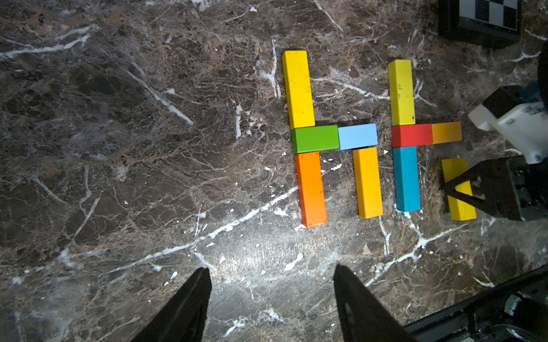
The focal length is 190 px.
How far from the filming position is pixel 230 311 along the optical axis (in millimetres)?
234

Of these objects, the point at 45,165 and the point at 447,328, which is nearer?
the point at 45,165

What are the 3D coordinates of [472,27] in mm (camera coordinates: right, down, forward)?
(312, -200, 294)

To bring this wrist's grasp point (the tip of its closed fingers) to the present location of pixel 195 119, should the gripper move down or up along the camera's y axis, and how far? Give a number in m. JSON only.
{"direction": "up", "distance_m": 0.102}

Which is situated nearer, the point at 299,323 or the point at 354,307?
the point at 354,307

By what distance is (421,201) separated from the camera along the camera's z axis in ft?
1.006

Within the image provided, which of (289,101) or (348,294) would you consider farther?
(289,101)

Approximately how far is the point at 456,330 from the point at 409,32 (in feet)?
1.514

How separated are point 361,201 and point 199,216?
0.215 m

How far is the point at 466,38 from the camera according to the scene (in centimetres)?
31.8

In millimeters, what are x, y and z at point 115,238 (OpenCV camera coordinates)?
(-166, 73, 206)

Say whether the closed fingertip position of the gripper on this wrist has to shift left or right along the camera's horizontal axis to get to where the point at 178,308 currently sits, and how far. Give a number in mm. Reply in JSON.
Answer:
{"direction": "left", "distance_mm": 32}

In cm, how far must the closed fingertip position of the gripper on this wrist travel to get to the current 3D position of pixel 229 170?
15.5

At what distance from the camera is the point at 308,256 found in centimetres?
25.9

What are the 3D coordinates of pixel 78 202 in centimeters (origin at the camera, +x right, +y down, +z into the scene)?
(-19.8, 3.5, 19.9)

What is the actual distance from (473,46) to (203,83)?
458 mm

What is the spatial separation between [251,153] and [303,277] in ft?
0.557

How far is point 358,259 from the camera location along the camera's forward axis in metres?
0.278

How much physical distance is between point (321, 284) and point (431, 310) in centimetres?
20.6

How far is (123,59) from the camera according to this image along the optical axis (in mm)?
209

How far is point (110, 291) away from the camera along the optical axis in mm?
205

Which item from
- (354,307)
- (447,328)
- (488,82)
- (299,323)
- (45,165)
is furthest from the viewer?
(488,82)

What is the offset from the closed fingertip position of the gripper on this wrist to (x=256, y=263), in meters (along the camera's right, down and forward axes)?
(-0.017, 0.064, 0.147)

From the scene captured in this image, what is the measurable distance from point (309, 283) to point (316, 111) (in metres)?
0.219

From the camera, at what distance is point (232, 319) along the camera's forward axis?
23.5 centimetres

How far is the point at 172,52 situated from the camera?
0.724 feet

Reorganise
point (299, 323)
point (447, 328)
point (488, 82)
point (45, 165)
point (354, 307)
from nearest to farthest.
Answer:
point (354, 307)
point (45, 165)
point (299, 323)
point (447, 328)
point (488, 82)
